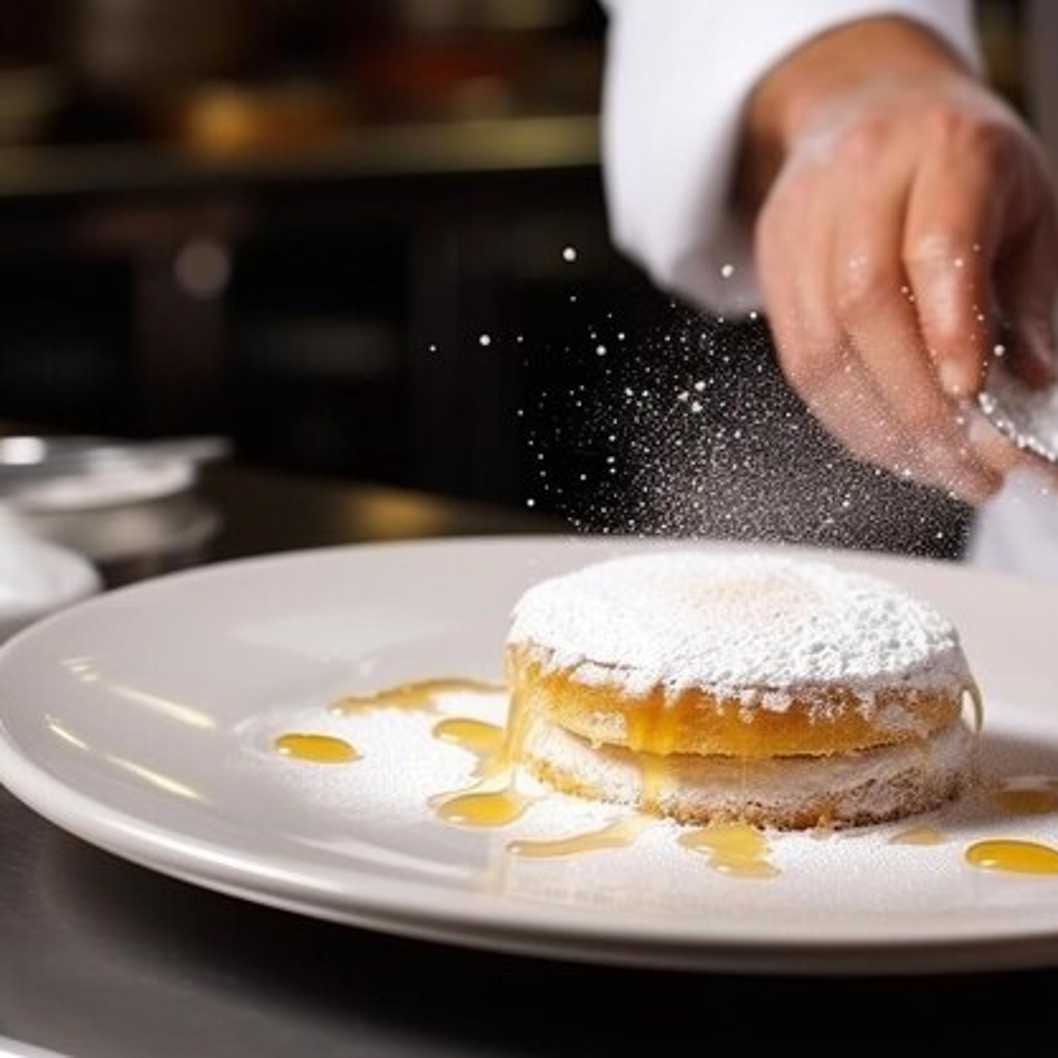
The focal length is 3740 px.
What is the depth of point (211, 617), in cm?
84.7
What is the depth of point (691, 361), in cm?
82.8
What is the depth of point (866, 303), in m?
0.86
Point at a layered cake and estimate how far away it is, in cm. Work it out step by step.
Position in the image: (742, 688)
Edge pixels: (508, 663), (975, 714)
Span in the image = √((975 - 508)² + (714 - 663)²) = 470 px
True span ≈ 9.5 cm
Distance = focal length × true span / span in the image = 3740 × 9.5 / 470 = 75.6 cm
